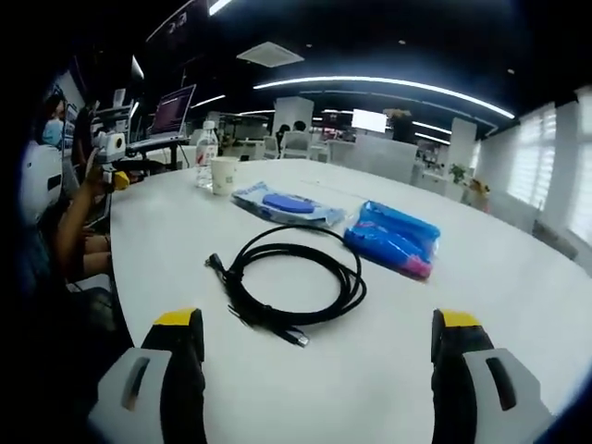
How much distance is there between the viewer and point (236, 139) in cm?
472.7

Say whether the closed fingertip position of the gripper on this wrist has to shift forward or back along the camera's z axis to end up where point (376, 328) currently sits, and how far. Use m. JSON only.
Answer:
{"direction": "forward", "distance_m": 0.027}

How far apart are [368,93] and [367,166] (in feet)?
14.711

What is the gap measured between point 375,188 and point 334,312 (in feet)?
2.089

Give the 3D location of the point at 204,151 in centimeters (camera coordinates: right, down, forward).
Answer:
(-27.2, -18.3, 41.0)

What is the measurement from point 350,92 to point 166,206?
5.607 metres

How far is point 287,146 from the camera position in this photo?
115.90 inches

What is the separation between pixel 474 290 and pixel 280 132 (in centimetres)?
354.4

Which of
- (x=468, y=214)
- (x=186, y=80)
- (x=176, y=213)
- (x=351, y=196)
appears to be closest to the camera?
(x=176, y=213)

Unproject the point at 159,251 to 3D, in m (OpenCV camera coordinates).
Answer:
(-0.206, 0.035, 0.200)

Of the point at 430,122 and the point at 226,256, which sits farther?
the point at 430,122

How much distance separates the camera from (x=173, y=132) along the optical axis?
607 mm

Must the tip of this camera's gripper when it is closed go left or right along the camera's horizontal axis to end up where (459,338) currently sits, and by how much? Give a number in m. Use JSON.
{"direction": "right", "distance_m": 0.054}

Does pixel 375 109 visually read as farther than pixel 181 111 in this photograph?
Yes

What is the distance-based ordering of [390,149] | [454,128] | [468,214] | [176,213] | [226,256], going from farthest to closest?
[454,128] > [390,149] > [468,214] > [176,213] > [226,256]

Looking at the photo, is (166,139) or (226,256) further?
(166,139)

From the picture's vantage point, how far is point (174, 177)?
540 mm

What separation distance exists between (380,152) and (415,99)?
4.352m

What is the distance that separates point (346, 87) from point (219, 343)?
5.587m

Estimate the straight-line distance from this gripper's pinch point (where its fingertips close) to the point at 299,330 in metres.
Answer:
0.041

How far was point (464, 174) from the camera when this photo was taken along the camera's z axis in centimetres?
251.3

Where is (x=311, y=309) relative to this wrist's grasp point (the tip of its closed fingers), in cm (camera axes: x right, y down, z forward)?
(-1.4, 2.2, 4.2)

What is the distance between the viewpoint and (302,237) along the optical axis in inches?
11.60

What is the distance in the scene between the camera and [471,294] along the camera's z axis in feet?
0.648

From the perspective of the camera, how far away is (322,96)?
187.89 inches

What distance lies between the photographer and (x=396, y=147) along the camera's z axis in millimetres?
1145

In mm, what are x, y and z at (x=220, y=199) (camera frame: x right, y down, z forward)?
(-206, -56, 395)
